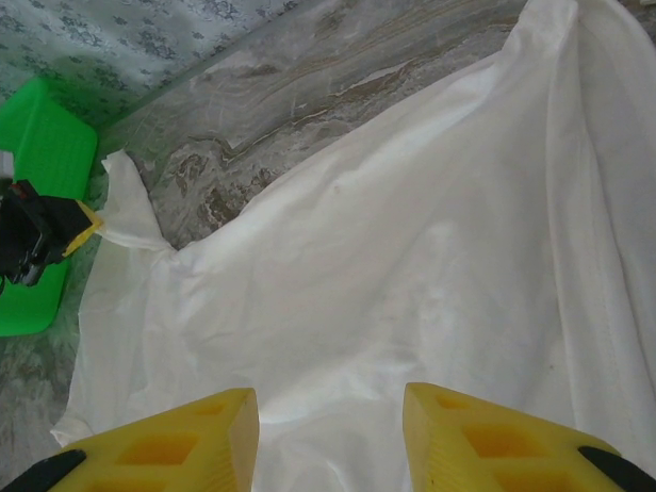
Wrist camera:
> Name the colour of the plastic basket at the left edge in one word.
Green
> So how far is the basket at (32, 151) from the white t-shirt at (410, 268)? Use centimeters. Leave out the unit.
52.0
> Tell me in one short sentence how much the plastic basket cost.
I can't tell what the basket cost from the photo.
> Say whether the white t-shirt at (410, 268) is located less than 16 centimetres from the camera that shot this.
no
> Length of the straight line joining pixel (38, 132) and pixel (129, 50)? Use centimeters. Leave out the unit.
15.9
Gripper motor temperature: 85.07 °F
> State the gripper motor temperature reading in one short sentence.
The gripper motor temperature reads 85.07 °F.
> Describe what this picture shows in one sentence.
A large piece of white fabric is spread over a grey marbled surface, with a green plastic basket at the left, patterned fabric at the top left, and yellow gripper fingers in view.
